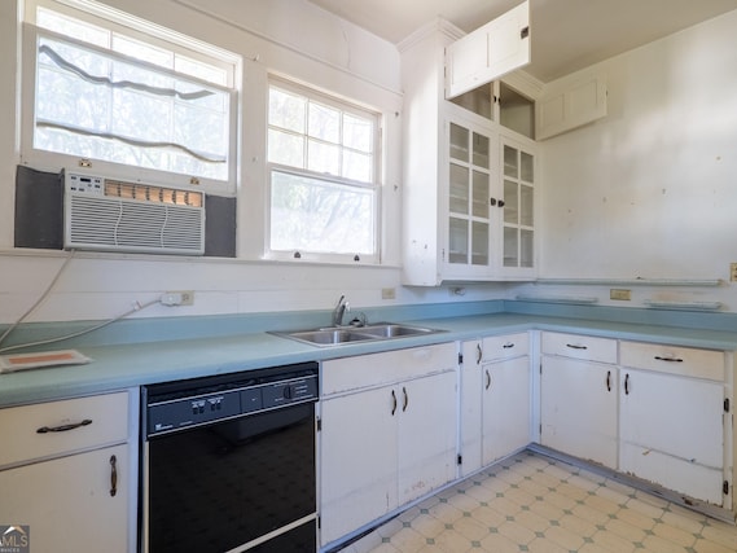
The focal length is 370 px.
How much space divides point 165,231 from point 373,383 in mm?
1145

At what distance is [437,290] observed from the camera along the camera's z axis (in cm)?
277

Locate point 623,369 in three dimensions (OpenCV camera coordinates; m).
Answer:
(1.44, 0.53, 2.11)

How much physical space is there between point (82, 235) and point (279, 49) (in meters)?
1.38

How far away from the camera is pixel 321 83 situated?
2168mm

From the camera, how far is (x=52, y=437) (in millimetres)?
975

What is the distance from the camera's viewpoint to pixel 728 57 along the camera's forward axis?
2234mm

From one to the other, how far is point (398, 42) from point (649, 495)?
10.3 feet

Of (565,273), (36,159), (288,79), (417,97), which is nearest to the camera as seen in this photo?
(36,159)

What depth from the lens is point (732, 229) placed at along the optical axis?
2.21 meters

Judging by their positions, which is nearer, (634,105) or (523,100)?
(634,105)

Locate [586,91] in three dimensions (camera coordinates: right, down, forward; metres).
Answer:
(1.60, -1.37, 2.75)

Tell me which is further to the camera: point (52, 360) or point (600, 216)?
point (600, 216)

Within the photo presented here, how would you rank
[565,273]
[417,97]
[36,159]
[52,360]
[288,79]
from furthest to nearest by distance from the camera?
1. [565,273]
2. [417,97]
3. [288,79]
4. [36,159]
5. [52,360]

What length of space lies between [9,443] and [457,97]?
9.02ft

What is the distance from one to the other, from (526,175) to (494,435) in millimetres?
2033

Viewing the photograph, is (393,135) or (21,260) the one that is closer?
(21,260)

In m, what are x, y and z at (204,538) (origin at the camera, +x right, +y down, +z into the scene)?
(-0.54, 0.86, 1.20)

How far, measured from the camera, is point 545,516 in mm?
1853

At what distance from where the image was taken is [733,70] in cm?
222

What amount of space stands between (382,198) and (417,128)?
510 mm

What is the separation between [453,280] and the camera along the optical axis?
8.13 feet

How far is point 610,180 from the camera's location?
2738 millimetres
